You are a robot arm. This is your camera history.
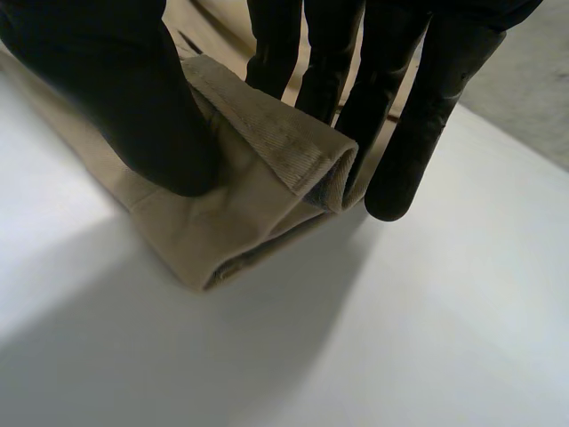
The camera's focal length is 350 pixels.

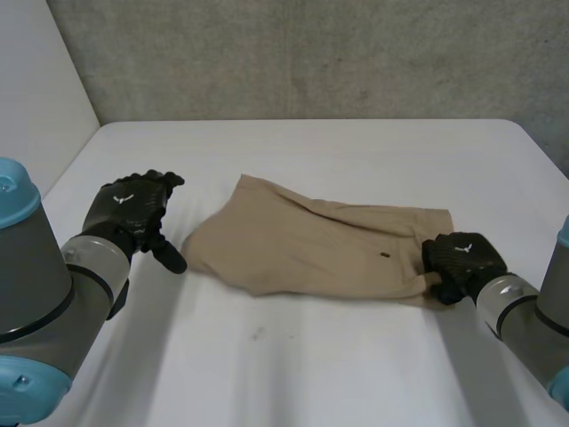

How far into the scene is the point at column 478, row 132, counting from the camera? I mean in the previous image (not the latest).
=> 20.3 in or so.
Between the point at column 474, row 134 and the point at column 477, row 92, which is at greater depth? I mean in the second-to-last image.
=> It's the point at column 477, row 92.
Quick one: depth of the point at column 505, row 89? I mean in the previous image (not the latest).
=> Somewhere near 22.5 in.
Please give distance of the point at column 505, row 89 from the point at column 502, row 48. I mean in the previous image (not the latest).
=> Approximately 2.5 in.
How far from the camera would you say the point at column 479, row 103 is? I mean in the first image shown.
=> The camera is 23.5 in from the point at column 479, row 103.
